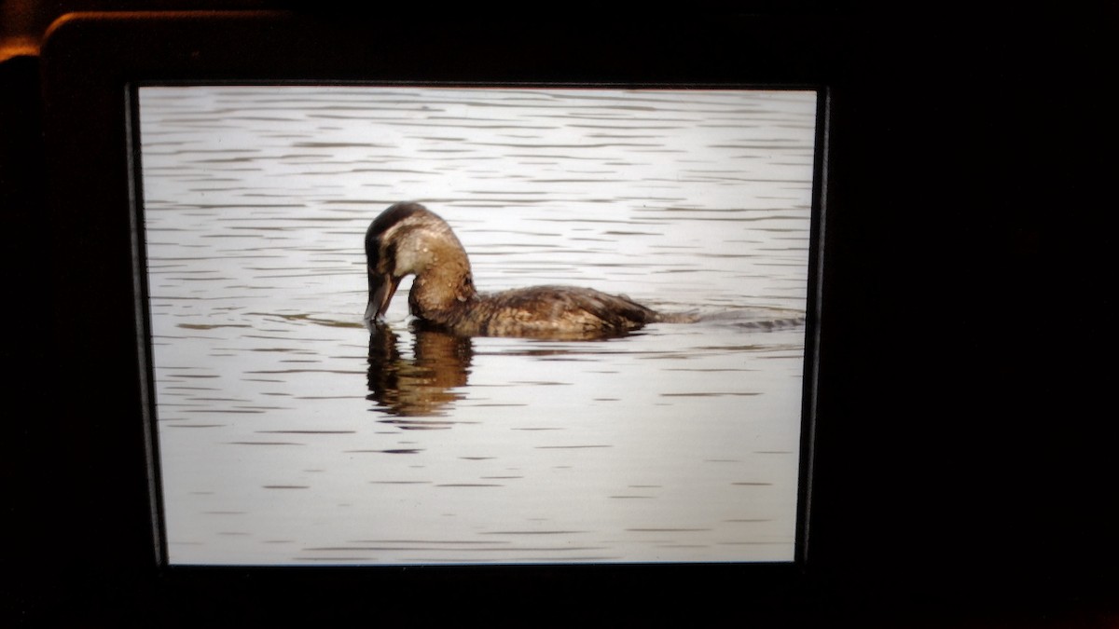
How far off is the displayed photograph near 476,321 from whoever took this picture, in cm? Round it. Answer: ~8 centimeters
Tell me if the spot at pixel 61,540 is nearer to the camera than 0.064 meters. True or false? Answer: false
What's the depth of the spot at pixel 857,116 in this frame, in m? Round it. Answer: ~0.08 meters
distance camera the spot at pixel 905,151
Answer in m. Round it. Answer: ~0.08 meters
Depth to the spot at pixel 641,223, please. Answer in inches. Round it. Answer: ~3 inches
